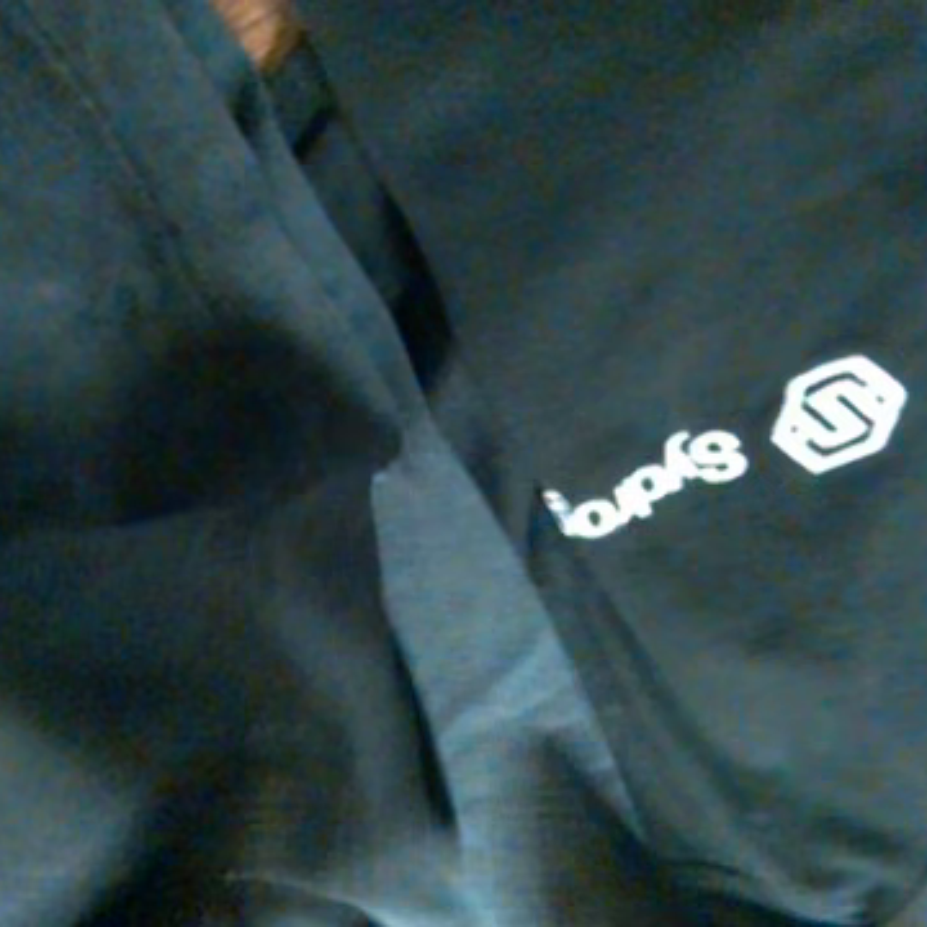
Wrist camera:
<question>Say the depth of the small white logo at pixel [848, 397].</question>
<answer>6.4 inches</answer>
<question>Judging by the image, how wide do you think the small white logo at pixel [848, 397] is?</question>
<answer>1.0 inches</answer>
